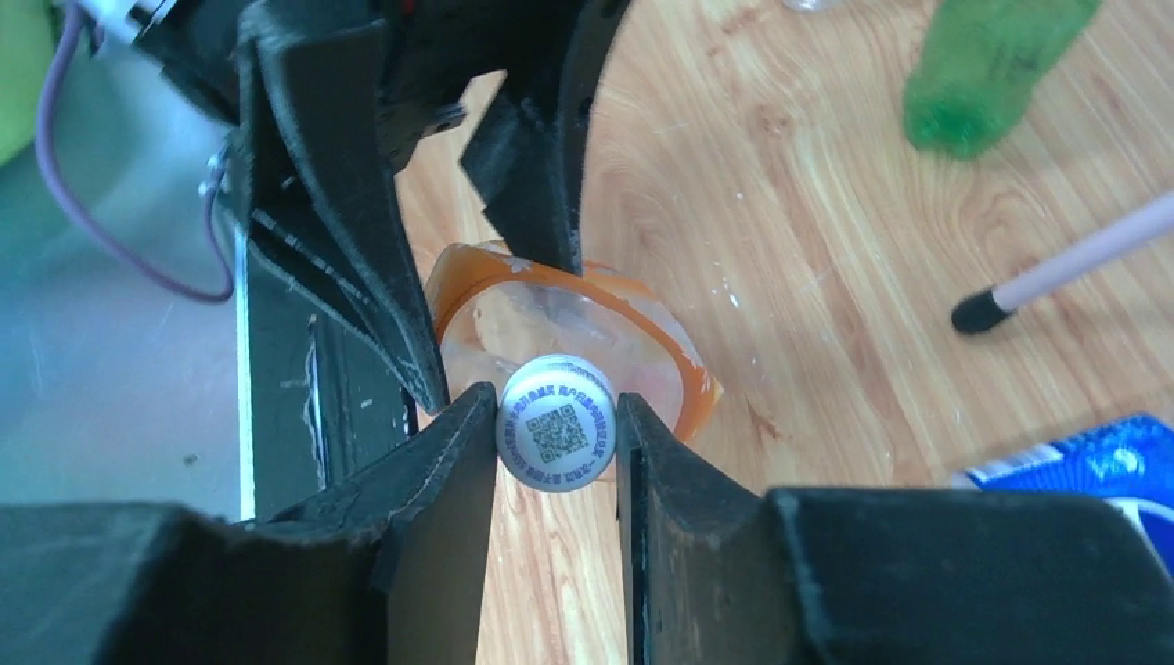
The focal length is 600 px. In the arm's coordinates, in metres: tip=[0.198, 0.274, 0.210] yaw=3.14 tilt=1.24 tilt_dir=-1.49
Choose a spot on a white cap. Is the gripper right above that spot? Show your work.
White cap: pixel (555, 416)
Where the gripper would land: (557, 401)
Offset right in the picture ~ 0.003 m
Offset up in the picture ~ -0.007 m
Picture right, in the arm's axes = (cos(yaw), sin(yaw)) = (cos(3.14), sin(3.14)) = (-1.000, 0.002)
Picture up, in the arm's axes = (-sin(yaw), cos(yaw)) = (-0.002, -1.000)
Move = offset right * picture right + offset up * picture up = 0.003 * (-1.000, 0.002) + (-0.007) * (-0.002, -1.000) = (-0.003, 0.007) m
New position = tip + move = (0.198, 0.274) + (-0.003, 0.007) = (0.195, 0.281) m
Distance to move = sqrt((-0.003)**2 + 0.007**2) = 0.008 m
Lined up (within 0.02 m)? 0.008 < 0.02, so yes
